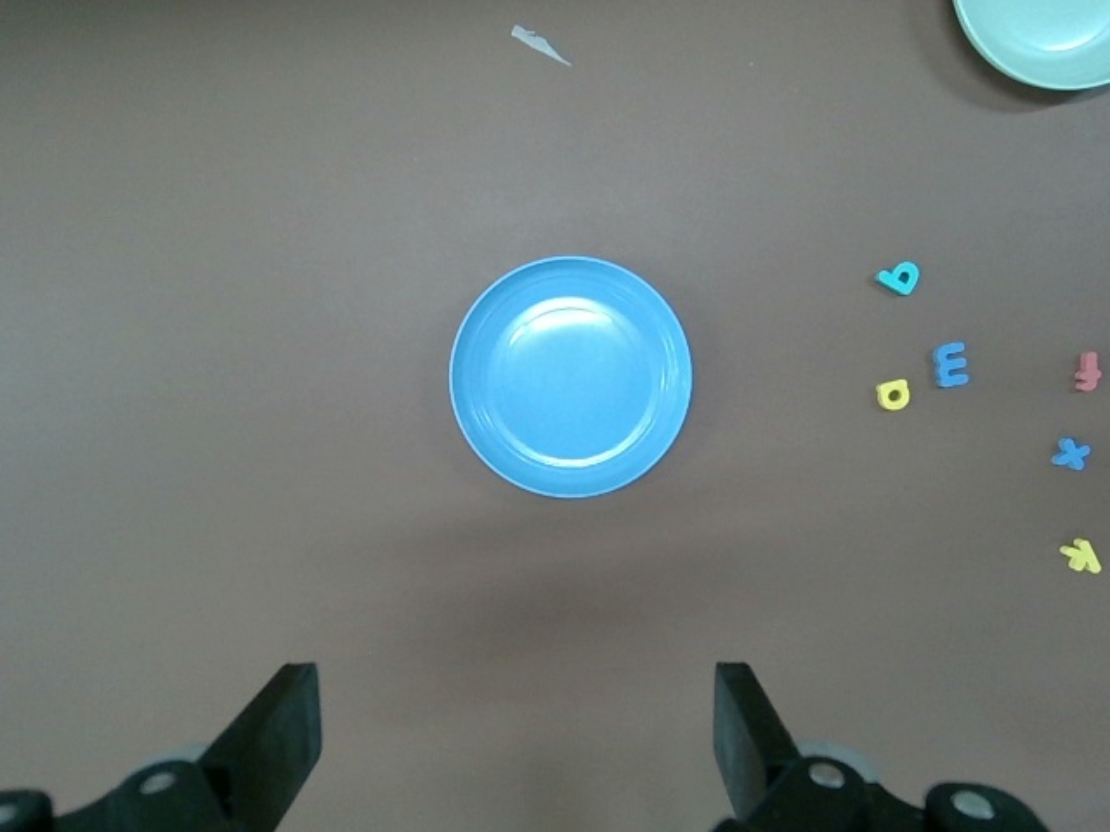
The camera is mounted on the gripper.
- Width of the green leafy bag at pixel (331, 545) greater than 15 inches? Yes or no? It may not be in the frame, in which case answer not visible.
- not visible
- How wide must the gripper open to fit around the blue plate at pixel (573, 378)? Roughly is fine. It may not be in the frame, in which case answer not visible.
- Around 8 inches
